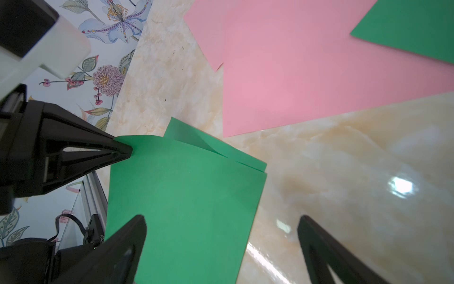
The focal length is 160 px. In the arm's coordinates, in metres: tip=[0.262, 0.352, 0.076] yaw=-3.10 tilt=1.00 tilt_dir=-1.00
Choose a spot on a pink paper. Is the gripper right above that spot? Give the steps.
Pink paper: at (301, 72)
Where the gripper would land: (266, 217)
Gap right in the picture ≈ 0.048 m
Gap up in the picture ≈ 0.121 m
Picture right, in the arm's axes = (cos(yaw), sin(yaw)) = (cos(-3.10), sin(-3.10)) = (-0.999, -0.042)
Picture up, in the arm's axes = (-sin(yaw), cos(yaw)) = (0.042, -0.999)
Move = gap right × picture right + gap up × picture up = 0.048 × (-0.999, -0.042) + 0.121 × (0.042, -0.999) = (-0.043, -0.123) m
New position = tip + move = (0.262, 0.352) + (-0.043, -0.123) = (0.219, 0.229) m
Distance to move = √((-0.043)² + (-0.123)²) = 0.130 m
Lined up (within 0.02 m)? 0.130 ≥ 0.02, so no
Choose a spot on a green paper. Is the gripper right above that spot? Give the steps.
Green paper: at (194, 192)
Where the gripper would land: (266, 217)
Gap right in the picture ≈ -0.085 m
Gap up in the picture ≈ 0.021 m
Picture right, in the arm's axes = (cos(yaw), sin(yaw)) = (cos(-3.10), sin(-3.10)) = (-0.999, -0.042)
Picture up, in the arm's axes = (-sin(yaw), cos(yaw)) = (0.042, -0.999)
Move = gap right × picture right + gap up × picture up = -0.085 × (-0.999, -0.042) + 0.021 × (0.042, -0.999) = (0.086, -0.017) m
New position = tip + move = (0.262, 0.352) + (0.086, -0.017) = (0.348, 0.335) m
Distance to move = √(0.086² + (-0.017)²) = 0.088 m
Lined up (within 0.02 m)? 0.088 ≥ 0.02, so no
